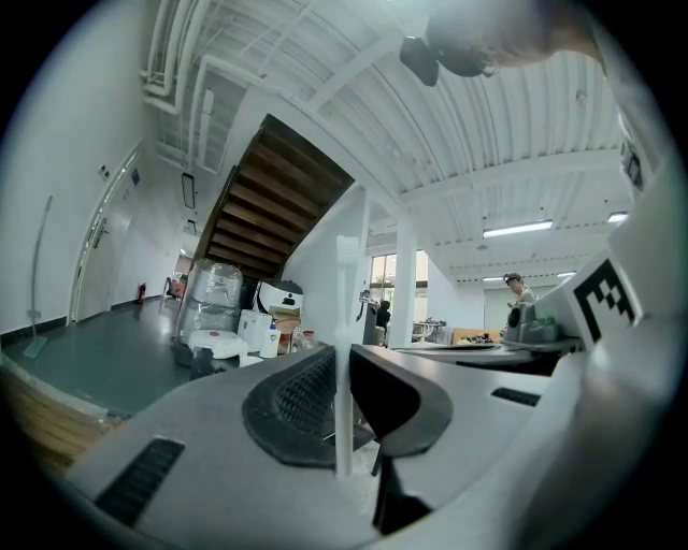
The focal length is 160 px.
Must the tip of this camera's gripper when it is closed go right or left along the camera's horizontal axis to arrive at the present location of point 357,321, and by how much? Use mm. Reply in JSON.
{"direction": "right", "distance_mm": 166}

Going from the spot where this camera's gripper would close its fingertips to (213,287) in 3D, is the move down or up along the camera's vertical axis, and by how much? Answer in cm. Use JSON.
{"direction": "down", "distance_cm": 9.9}

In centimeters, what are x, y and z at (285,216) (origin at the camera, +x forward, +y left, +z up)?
(205.3, 77.7, 74.6)

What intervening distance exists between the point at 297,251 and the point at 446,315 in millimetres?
6224

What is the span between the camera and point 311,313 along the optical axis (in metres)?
1.91

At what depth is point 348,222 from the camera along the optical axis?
193.2cm

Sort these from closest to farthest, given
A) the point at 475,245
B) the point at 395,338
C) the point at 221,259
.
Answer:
the point at 395,338 → the point at 221,259 → the point at 475,245

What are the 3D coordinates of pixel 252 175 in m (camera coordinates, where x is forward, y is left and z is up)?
(1.524, 1.022, 1.082)

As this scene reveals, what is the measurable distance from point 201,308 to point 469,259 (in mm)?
5493

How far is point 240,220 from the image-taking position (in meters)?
1.98

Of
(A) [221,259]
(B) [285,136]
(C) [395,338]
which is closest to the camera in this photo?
(B) [285,136]

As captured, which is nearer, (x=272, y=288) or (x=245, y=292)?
(x=272, y=288)

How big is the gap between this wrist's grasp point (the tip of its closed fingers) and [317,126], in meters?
1.72

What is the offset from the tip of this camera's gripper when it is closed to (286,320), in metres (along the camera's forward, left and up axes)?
(1.414, 0.570, -0.436)

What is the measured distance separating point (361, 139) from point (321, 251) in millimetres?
1429

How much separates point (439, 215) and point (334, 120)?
2197 millimetres

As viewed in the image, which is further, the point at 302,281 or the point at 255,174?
the point at 302,281

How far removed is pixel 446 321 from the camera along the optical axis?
5.71 m

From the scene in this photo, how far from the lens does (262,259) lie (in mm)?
2648

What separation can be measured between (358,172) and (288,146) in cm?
80.5

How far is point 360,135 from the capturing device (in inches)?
55.59

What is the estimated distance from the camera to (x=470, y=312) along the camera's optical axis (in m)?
5.24

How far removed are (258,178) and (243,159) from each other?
28.2 cm

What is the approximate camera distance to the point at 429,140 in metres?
1.30

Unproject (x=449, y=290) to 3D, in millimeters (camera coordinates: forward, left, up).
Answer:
(5978, -4423, -788)

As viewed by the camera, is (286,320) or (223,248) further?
(223,248)

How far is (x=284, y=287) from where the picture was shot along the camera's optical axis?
1.79 m
